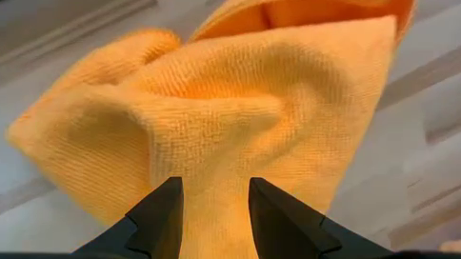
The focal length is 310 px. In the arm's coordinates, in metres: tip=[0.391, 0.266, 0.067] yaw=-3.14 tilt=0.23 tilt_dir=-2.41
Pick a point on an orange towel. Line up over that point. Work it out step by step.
Orange towel: pixel (224, 109)
Where the gripper would land: (208, 177)
Gap right in the picture ≈ 0.005 m
Gap up in the picture ≈ 0.029 m
Picture right, in the arm's axes = (cos(yaw), sin(yaw)) = (cos(-3.14), sin(-3.14)) = (-1.000, -0.002)
Picture up, in the arm's axes = (-sin(yaw), cos(yaw)) = (0.002, -1.000)
Move = gap right * picture right + gap up * picture up = 0.005 * (-1.000, -0.002) + 0.029 * (0.002, -1.000) = (-0.005, -0.029) m
Goal = tip + move = (0.391, 0.266) + (-0.005, -0.029) = (0.386, 0.237) m
Length of the move = sqrt((-0.005)^2 + (-0.029)^2) = 0.029 m
Already lined up (within 0.02 m)? 0.029 >= 0.02, so no
